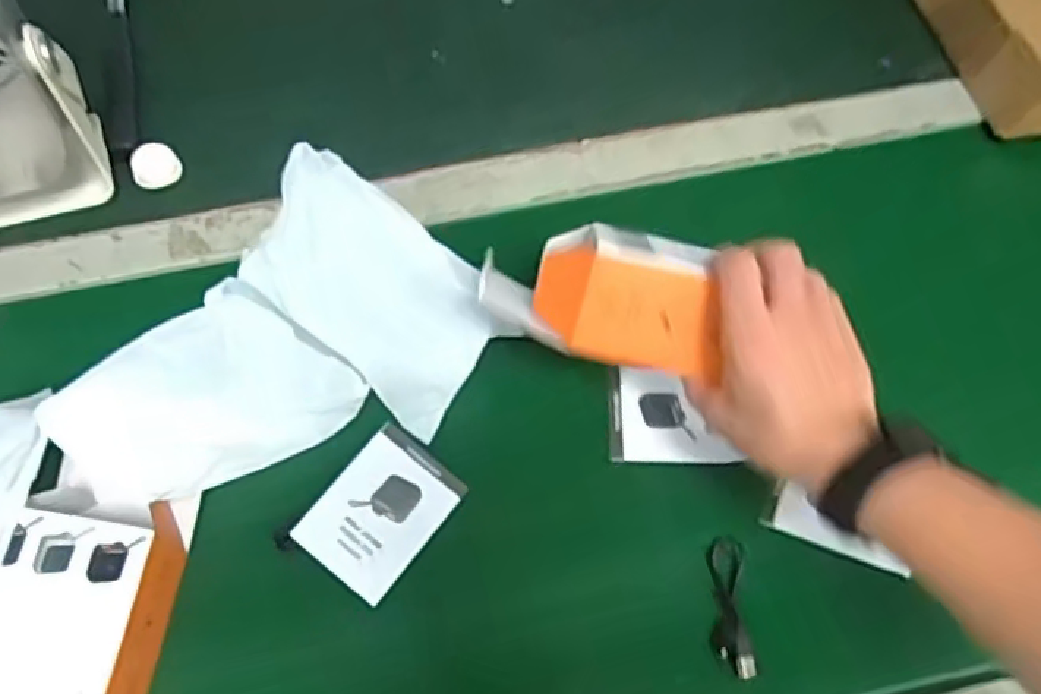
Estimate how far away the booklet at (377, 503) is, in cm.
53.3
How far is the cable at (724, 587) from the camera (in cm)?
51.1
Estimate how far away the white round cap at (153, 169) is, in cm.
62.8
